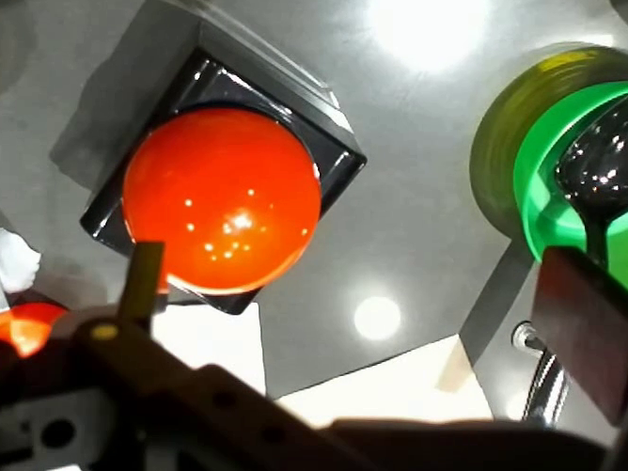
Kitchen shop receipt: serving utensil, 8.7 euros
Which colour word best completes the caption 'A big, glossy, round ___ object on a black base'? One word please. Orange
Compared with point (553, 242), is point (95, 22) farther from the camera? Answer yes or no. No
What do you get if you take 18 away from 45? 27
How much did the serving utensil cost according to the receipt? 8.7 euros
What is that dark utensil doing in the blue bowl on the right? The bowl is green, not blue.
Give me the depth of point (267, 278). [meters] Approx. 0.306 m
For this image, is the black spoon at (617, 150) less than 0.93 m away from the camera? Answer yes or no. Yes
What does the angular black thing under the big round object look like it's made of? It looks like shiny black plastic.
